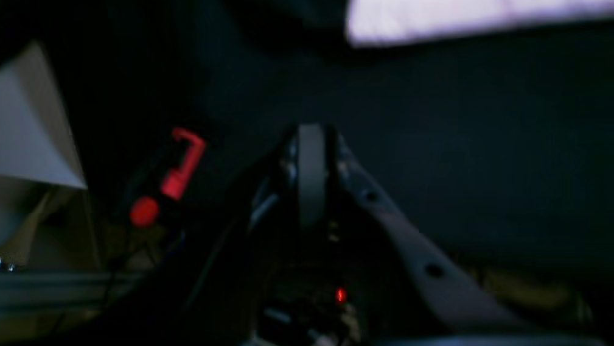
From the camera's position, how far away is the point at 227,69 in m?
0.288

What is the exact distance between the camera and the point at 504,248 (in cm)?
19.4

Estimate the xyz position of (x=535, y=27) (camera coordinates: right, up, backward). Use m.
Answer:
(0.149, 0.095, -0.211)

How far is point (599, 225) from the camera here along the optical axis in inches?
7.06

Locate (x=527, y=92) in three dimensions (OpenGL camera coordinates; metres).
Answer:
(0.140, 0.051, -0.206)

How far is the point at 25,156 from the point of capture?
372mm

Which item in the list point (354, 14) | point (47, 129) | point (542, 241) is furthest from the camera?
point (47, 129)

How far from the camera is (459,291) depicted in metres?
0.058

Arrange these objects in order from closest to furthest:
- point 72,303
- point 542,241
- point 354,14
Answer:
point 542,241
point 354,14
point 72,303

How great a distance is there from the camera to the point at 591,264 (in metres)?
0.179

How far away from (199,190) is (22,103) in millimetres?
302

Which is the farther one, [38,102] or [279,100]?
[38,102]

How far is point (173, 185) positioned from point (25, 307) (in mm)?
376

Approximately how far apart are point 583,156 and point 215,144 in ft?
0.846

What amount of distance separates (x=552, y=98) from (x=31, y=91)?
1.748 feet

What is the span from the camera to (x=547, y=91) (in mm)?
202

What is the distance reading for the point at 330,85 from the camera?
0.850 ft

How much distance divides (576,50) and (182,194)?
302mm

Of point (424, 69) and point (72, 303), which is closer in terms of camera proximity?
point (424, 69)

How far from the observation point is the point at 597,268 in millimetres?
178

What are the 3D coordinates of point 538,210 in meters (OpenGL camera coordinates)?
(0.134, -0.022, -0.191)

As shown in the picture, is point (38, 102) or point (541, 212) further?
point (38, 102)

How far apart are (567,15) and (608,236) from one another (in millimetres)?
137
